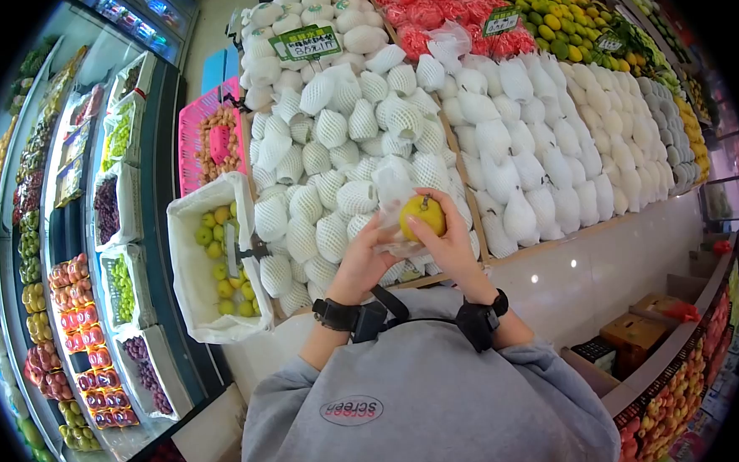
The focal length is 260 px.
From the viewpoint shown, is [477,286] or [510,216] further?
[510,216]

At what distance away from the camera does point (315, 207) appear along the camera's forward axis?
1.995 feet

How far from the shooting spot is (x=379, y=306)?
0.343m

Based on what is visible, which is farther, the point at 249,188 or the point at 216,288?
the point at 216,288

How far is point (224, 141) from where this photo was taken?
77.5 cm

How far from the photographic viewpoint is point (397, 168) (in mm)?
515

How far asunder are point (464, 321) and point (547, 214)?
45.5 centimetres

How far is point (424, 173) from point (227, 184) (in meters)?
0.534

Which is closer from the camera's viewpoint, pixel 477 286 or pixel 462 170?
pixel 477 286

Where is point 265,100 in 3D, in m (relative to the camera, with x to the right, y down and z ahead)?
(-0.312, -0.405, 0.671)

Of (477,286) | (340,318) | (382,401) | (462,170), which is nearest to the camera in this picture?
(382,401)

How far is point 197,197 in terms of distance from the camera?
0.643m

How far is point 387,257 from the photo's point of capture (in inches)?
14.71

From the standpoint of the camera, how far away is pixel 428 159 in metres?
0.518

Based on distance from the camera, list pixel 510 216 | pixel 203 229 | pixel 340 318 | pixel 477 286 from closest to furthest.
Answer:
pixel 477 286
pixel 340 318
pixel 510 216
pixel 203 229

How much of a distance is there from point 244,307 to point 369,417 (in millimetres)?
694

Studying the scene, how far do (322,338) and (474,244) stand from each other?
1.449 feet

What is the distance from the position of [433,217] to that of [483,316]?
140mm

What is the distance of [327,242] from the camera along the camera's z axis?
54.4cm

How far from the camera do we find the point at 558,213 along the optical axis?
544mm

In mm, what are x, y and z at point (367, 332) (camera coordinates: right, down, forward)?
(-2, 140, 340)

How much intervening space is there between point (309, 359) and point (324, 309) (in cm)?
8.0

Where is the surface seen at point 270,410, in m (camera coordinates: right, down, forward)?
(-0.111, 0.198, 0.220)
